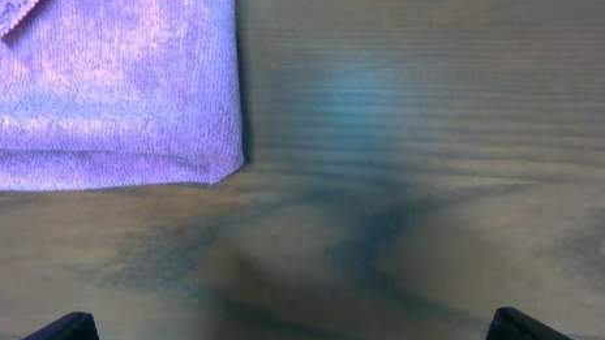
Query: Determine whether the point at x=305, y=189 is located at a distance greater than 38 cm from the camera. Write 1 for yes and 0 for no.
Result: 0
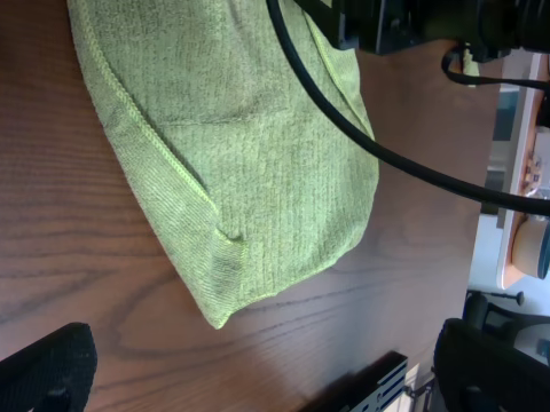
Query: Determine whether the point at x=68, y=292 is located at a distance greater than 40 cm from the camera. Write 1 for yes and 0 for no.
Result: 0
